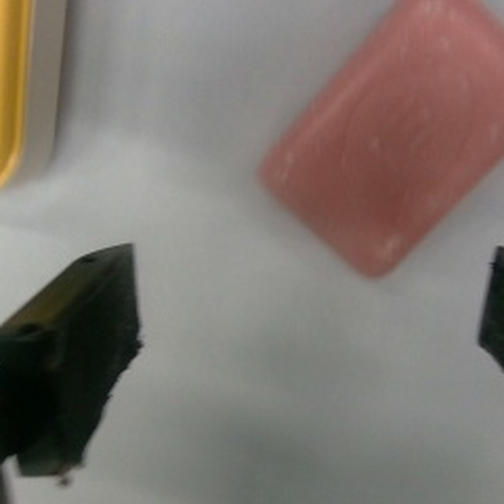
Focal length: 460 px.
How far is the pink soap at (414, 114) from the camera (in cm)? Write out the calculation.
Physical size ≈ 7.4 cm
Opposite edges: (306, 223), (502, 27)
Apparent size = √((502 − 306)² + (223 − 27)²) = 277 px
Depth = focal length × physical size / apparent size = 460 × 7.4 / 277 = 12.3 cm
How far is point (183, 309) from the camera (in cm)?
17.8
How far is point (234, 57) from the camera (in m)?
0.15
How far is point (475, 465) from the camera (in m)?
0.19
